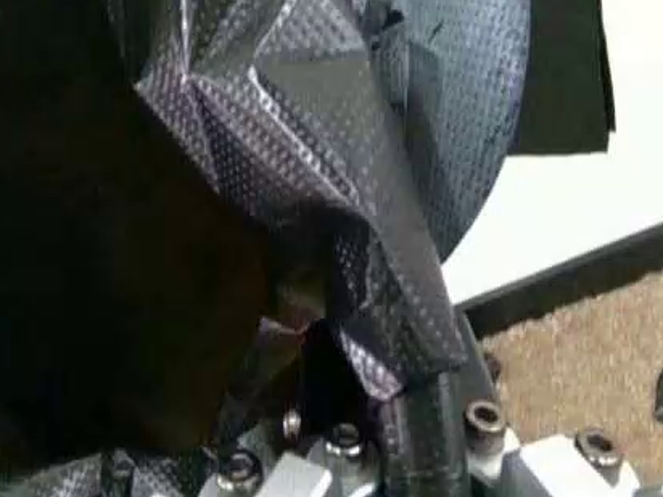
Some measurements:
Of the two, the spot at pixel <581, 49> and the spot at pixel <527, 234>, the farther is the spot at pixel <527, 234>.
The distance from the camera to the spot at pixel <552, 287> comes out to 23.7 inches.
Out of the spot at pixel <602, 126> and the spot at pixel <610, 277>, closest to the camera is the spot at pixel <602, 126>.
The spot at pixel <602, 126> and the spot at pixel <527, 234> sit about 5.8 inches from each other.
